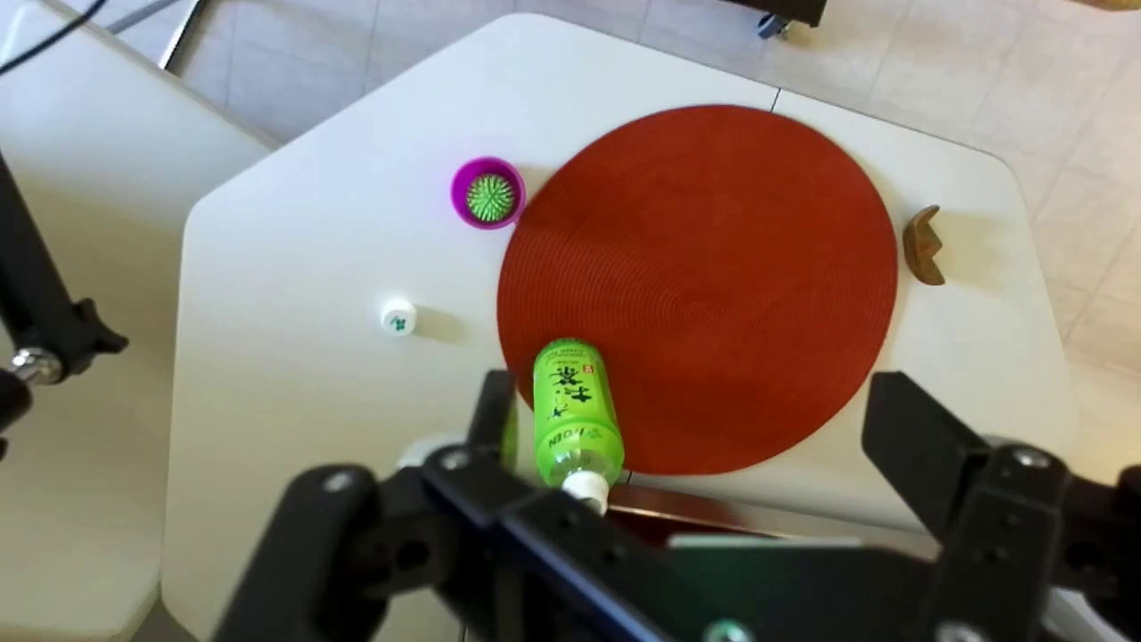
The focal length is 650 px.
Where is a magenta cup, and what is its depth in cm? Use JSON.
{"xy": [458, 193], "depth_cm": 52.3}
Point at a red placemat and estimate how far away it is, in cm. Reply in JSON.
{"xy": [714, 267], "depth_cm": 58.2}
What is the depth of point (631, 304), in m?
0.595
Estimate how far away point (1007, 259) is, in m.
0.591
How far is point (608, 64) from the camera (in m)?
0.519
